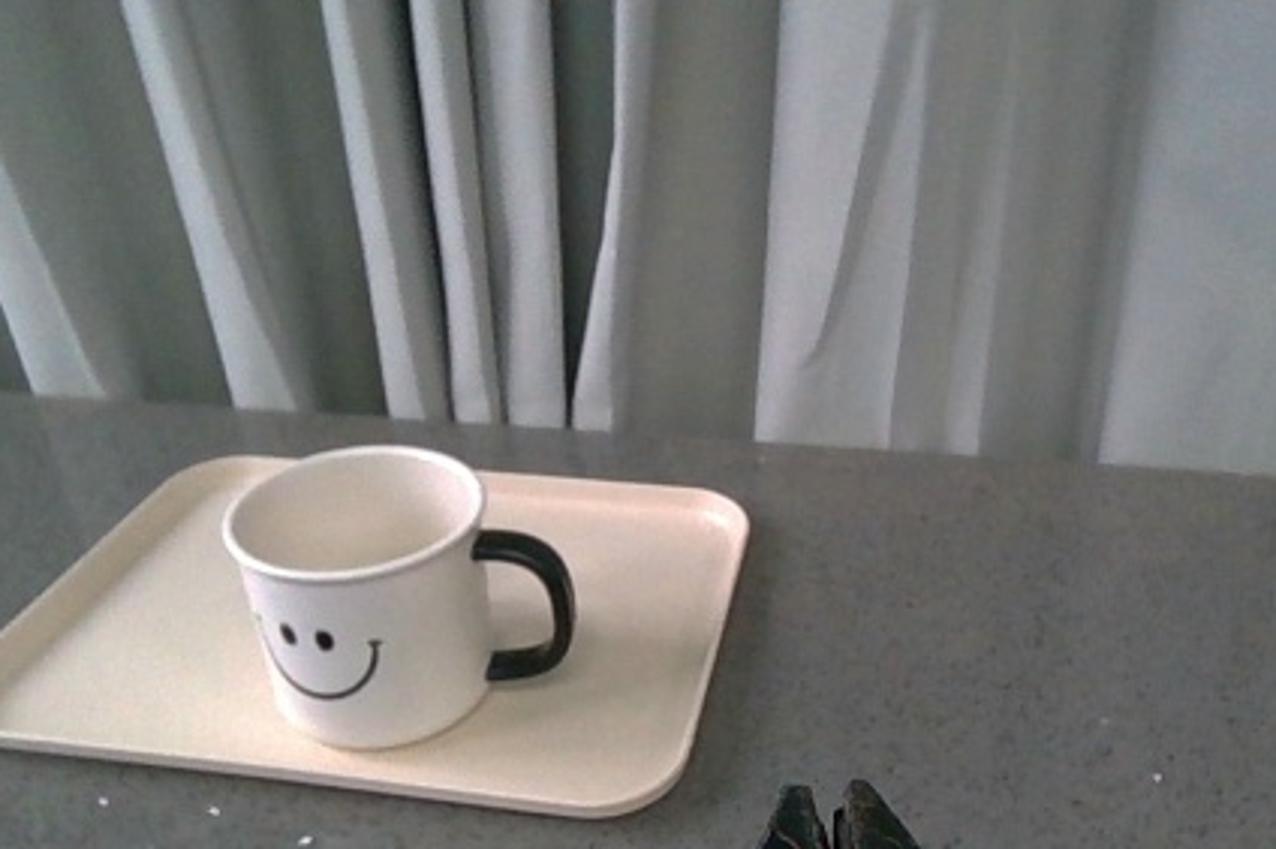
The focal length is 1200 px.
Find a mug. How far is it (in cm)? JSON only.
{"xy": [407, 507], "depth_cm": 49.2}
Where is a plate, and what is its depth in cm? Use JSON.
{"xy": [133, 663], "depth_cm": 51.6}
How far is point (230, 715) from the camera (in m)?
0.486
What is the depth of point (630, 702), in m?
0.493
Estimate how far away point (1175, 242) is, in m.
0.583
